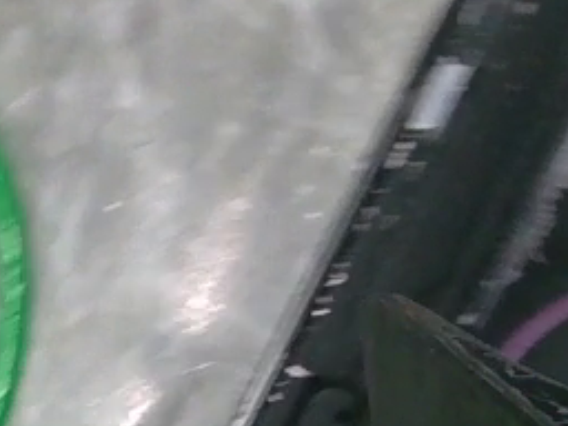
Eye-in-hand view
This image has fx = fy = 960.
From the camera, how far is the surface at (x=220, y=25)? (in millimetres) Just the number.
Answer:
354
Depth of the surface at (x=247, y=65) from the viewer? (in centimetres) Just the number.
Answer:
36.0
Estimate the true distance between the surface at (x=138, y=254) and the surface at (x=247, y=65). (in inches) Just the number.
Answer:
3.2
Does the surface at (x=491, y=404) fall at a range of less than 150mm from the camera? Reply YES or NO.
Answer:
YES
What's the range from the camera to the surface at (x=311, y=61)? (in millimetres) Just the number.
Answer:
367
